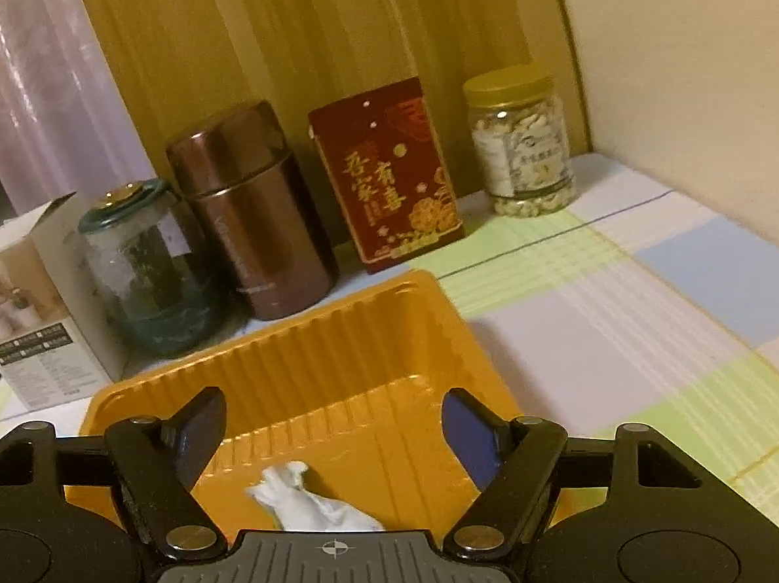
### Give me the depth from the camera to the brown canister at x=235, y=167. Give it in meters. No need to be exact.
Approximately 0.42 m.

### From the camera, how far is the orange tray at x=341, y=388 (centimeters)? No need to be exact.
Approximately 34 cm.

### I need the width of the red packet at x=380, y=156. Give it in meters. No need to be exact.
Approximately 0.10 m.

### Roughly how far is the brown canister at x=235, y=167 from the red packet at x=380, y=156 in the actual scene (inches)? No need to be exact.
Approximately 5 in.

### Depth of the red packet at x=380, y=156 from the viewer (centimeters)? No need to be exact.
Approximately 43 cm.

